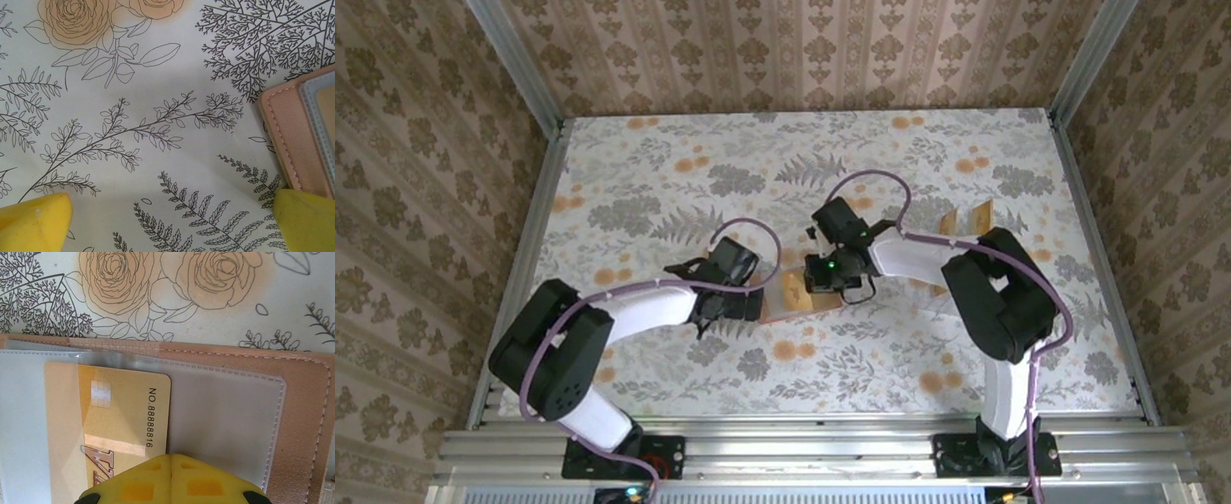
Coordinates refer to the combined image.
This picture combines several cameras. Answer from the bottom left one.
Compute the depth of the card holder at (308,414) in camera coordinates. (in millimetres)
around 73 millimetres
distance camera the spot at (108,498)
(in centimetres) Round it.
around 6 centimetres
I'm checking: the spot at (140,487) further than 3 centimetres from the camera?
yep
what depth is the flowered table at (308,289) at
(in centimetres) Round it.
around 7 centimetres
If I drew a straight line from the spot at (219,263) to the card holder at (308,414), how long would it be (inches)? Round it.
around 2 inches
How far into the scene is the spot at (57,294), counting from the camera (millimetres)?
around 108 millimetres
